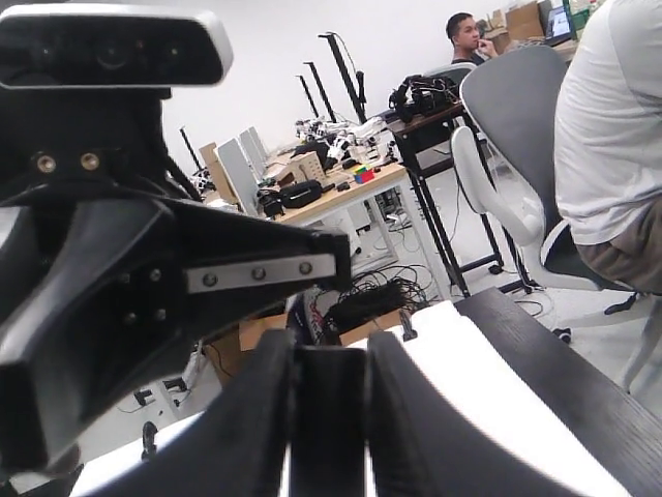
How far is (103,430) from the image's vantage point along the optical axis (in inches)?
101.39

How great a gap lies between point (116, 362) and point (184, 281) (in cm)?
3.1

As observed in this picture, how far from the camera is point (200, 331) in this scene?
160 millimetres

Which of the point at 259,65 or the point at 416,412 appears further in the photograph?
the point at 259,65

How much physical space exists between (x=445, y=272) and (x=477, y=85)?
3.734ft

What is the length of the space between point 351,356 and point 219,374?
2370 mm

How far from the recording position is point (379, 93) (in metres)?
4.776

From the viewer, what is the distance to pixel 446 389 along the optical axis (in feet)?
1.921

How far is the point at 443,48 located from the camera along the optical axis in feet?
15.325

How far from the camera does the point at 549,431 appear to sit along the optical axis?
47.4 cm

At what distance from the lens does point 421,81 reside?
6.635 ft

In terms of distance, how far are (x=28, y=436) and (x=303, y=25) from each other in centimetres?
481.8

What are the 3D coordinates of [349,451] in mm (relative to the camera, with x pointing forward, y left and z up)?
(119, -4, -53)

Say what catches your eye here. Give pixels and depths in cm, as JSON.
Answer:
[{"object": "held sleeve", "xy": [326, 415], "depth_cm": 11.9}]

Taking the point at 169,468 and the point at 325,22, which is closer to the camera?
the point at 169,468

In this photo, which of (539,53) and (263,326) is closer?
(539,53)

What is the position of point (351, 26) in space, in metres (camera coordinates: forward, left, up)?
(4.557, -0.172, 1.777)

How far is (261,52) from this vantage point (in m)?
4.623
